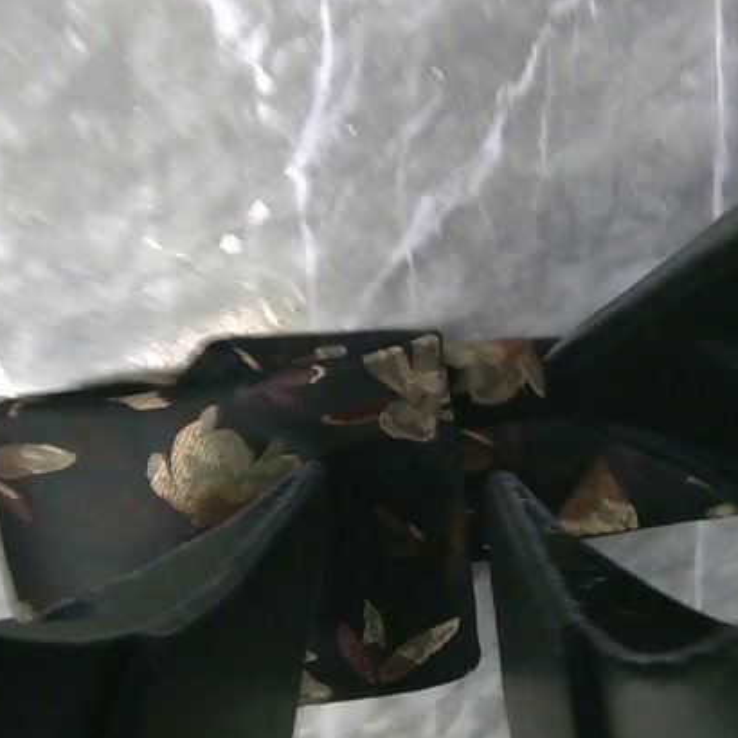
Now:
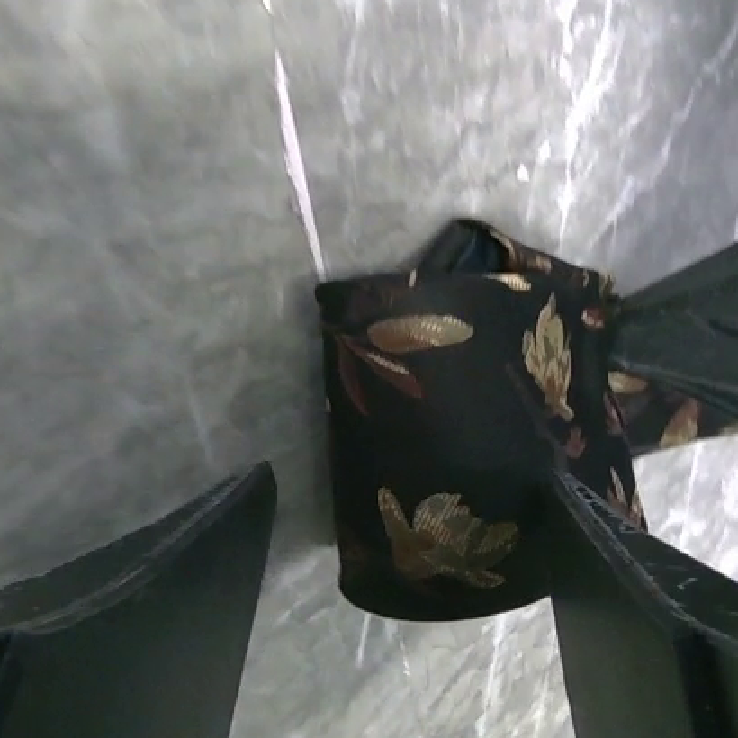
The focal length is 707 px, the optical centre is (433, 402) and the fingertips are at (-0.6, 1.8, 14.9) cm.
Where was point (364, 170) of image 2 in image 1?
[26, 296]
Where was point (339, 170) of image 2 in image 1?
out of view
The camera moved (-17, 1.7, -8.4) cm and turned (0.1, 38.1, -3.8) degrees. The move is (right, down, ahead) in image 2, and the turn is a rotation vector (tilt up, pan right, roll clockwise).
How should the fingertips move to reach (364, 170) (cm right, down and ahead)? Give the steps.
Same point in image 1: (26, 296)
Lens distortion: small
Corrected for the turn = (26, 296) rotated by (-0.1, -38.1, 3.8) degrees = (-1287, 69)
Shift in x = -1287 - 364 = -1651 px
Pixels from centre = -1287 - 433 = -1720 px
Depth = (focal length × move right - pixels from centre × move ahead) / shift = (707 × (-17) - (-1720) × (-8.4)) / (-1651) = (-12019 - 14448) / (-1651) = -26467 / (-1651) = 16.0 cm
Right of the camera = (x - centre x) × depth / focal length = (364 - 433) × 16.0 / 707 = -1.6 cm
Down from the camera = (y - centre y) × depth / focal length = (170 - 402) × 16.0 / 707 = -5.3 cm
From the fingertips = (right, down, depth) - fingertips = (-1.6, -5.3, 16.0) - (-0.6, 1.8, 14.9) = (-1.0, -7.1, 1.1) cm
Between the fingers? no
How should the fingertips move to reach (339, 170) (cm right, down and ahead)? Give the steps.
Same point in image 1: out of view, so can't triangulate
Estimated depth ≈ 15.5 cm
Right of the camera = (x - centre x) × depth / focal length = (339 - 433) × 15.5 / 707 = -2.1 cm
Down from the camera = (y - centre y) × depth / focal length = (170 - 402) × 15.5 / 707 = -5.1 cm
From the fingertips = (right, down, depth) - fingertips = (-2.1, -5.1, 15.5) - (-0.6, 1.8, 14.9) = (-1.5, -6.9, 0.6) cm
Between the fingers? no
